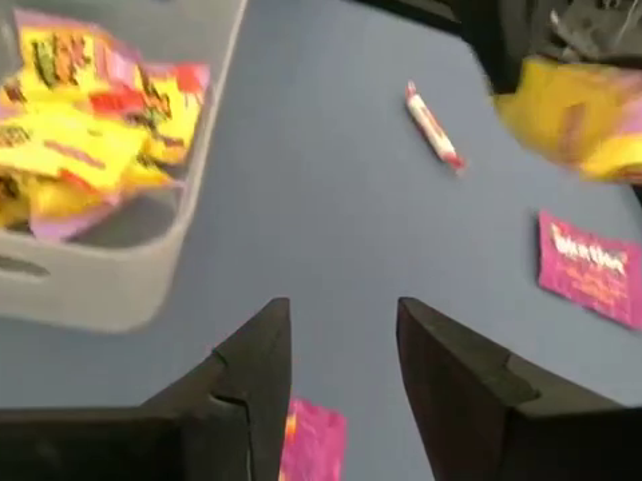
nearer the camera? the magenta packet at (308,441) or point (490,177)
magenta packet at (308,441)
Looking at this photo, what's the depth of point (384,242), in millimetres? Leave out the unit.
273
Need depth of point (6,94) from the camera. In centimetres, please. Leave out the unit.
21.0
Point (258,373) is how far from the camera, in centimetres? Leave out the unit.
6.8
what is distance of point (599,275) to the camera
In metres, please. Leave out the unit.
0.316
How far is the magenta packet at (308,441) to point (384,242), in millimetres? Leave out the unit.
128
